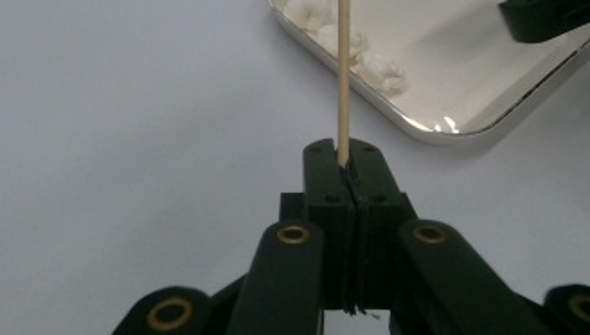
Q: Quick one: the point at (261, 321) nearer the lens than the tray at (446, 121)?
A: Yes.
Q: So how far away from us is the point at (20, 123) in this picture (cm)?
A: About 19.5 cm.
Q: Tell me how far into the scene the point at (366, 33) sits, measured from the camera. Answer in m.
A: About 0.228 m.
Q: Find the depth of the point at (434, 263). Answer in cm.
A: About 6.3 cm.
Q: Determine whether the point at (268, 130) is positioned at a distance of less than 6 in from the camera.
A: No.
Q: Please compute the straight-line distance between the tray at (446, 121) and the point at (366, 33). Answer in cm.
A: About 7.4 cm.
